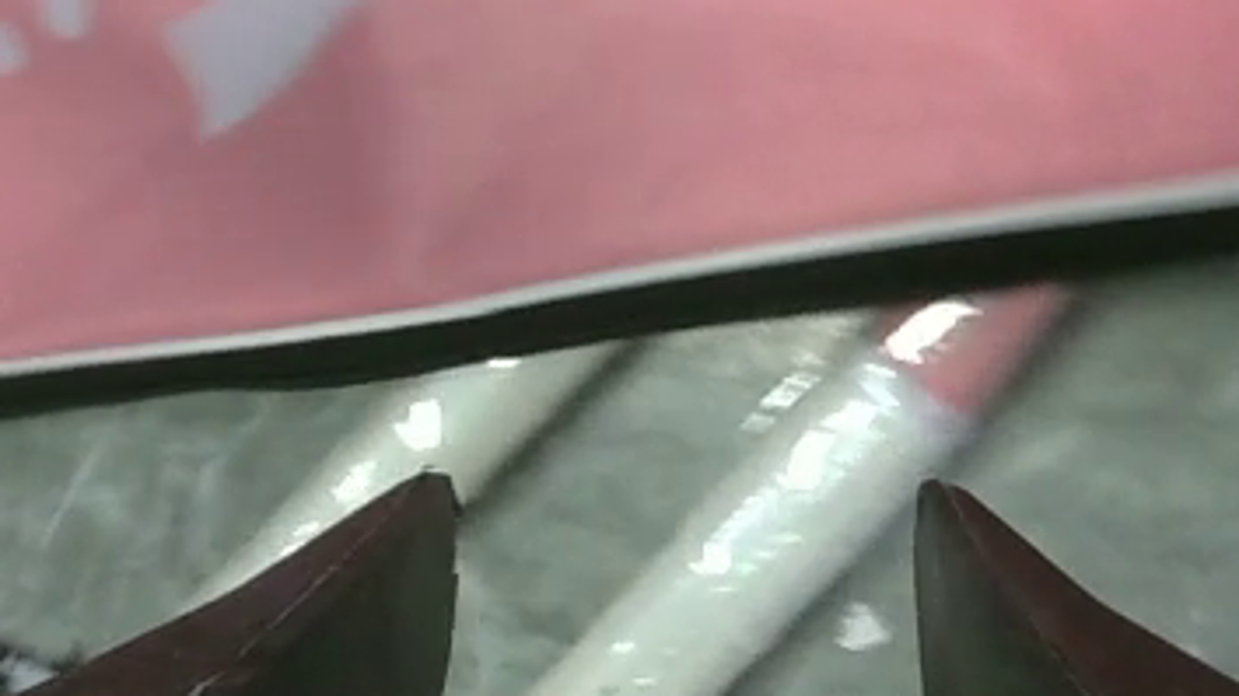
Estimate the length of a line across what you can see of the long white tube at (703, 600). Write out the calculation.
Physical size ≈ 2.5 cm
Edges: (657, 556), (760, 655)
Size in pixels = √((760 − 657)² + (655 − 556)²) = 143 px
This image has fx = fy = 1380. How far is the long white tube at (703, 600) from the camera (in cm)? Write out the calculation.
Depth = focal length × physical size ÷ size in pixels = 1380 × 2.5 ÷ 143 = 24.1 cm
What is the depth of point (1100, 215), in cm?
18.1
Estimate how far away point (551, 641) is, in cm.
27.9
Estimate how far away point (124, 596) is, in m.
0.331
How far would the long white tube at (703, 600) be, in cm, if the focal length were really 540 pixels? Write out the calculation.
Depth = focal length × physical size ÷ size in pixels = 540 × 2.5 ÷ 143 = 9.4 cm
